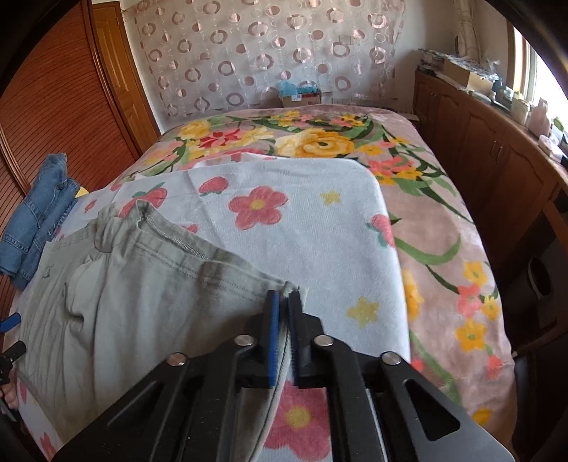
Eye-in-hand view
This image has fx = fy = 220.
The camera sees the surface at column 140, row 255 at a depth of 19.0cm.
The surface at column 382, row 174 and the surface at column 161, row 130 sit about 220.2cm from each other.
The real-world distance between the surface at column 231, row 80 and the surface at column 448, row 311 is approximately 203.2cm.
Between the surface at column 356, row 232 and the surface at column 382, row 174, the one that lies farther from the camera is the surface at column 382, row 174.
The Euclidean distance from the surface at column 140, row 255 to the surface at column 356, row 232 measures 21.0cm.
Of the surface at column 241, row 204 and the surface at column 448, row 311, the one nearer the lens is the surface at column 241, row 204.
